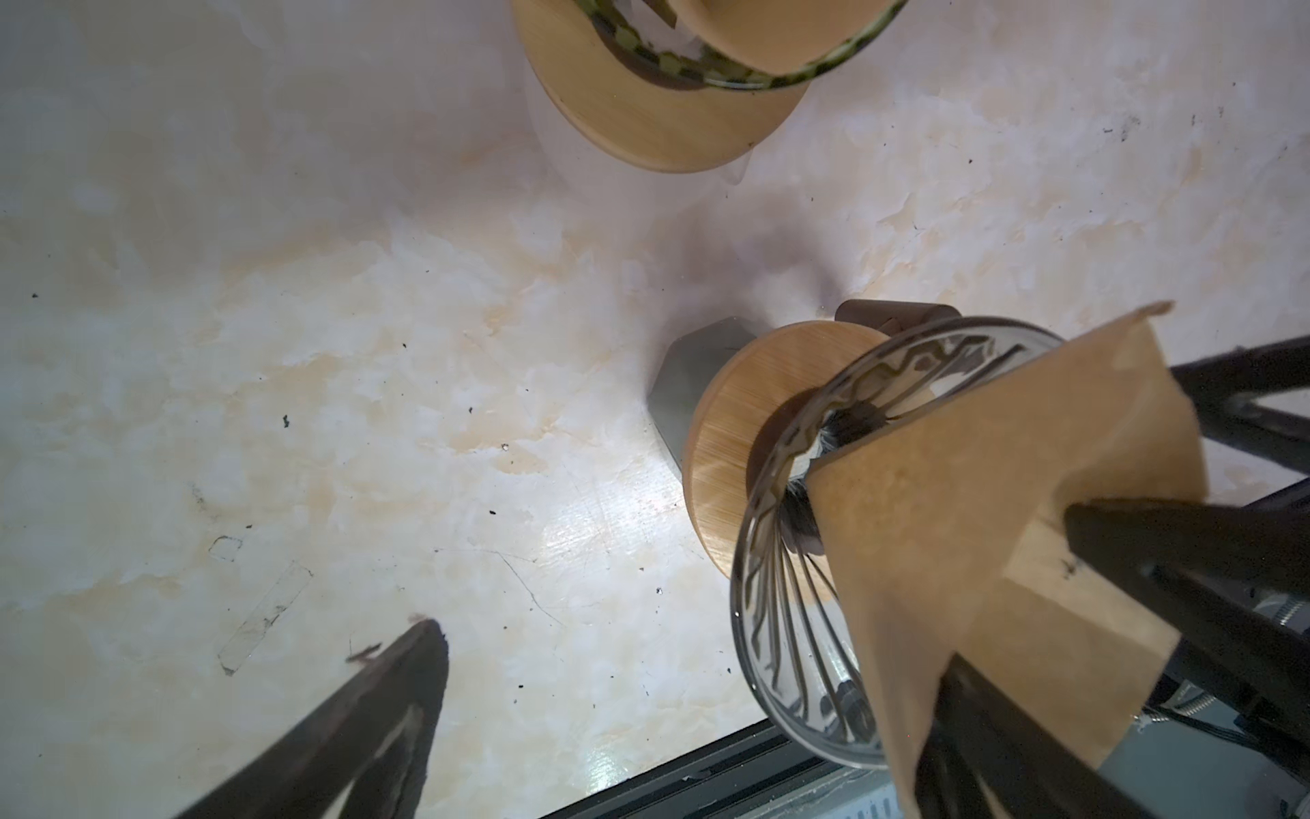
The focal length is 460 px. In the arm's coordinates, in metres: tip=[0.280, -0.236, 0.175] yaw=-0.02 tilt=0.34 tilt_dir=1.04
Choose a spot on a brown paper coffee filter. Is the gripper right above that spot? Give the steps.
Brown paper coffee filter: at (1107, 416)
Spot straight below the gripper: (605, 435)
Gap right in the image ≈ 0.082 m
Gap up in the image ≈ 0.048 m
Image right, in the arm's axes = (cos(yaw), sin(yaw)) = (cos(-0.02), sin(-0.02)) = (1.000, -0.020)
Image up, in the arm's axes = (-sin(yaw), cos(yaw)) = (0.020, 1.000)
Move = gap right × image right + gap up × image up = 0.082 × (1.000, -0.020) + 0.048 × (0.020, 1.000) = (0.083, 0.046) m
Target = tip + move = (0.280, -0.236) + (0.083, 0.046) = (0.363, -0.190) m
Distance to move = √(0.083² + 0.046²) = 0.095 m
Lined up (within 0.02 m)? 0.095 ≥ 0.02, so no
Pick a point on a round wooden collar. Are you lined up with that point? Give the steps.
Round wooden collar: at (761, 388)
Spot straight below the gripper: (605, 435)
Gap right in the image ≈ 0.047 m
Gap up in the image ≈ 0.041 m
Image right, in the arm's axes = (cos(yaw), sin(yaw)) = (cos(-0.02), sin(-0.02)) = (1.000, -0.020)
Image up, in the arm's axes = (-sin(yaw), cos(yaw)) = (0.020, 1.000)
Move = gap right × image right + gap up × image up = 0.047 × (1.000, -0.020) + 0.041 × (0.020, 1.000) = (0.048, 0.040) m
Target = tip + move = (0.280, -0.236) + (0.048, 0.040) = (0.328, -0.196) m
Distance to move = √(0.048² + 0.040²) = 0.062 m
Lined up (within 0.02 m)? 0.062 ≥ 0.02, so no
